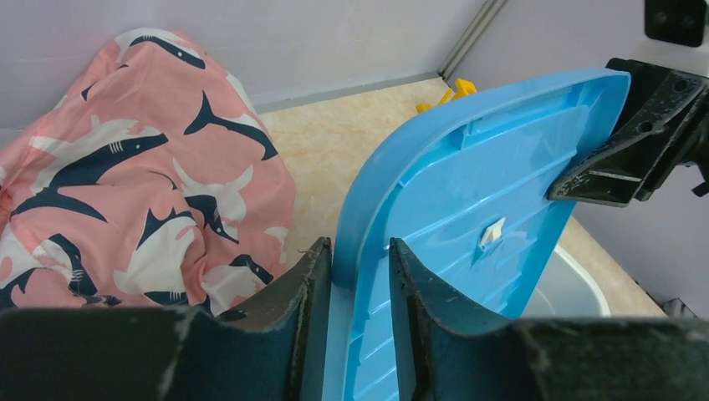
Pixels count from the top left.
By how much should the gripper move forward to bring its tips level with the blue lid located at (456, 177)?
30 mm from the fingertips.
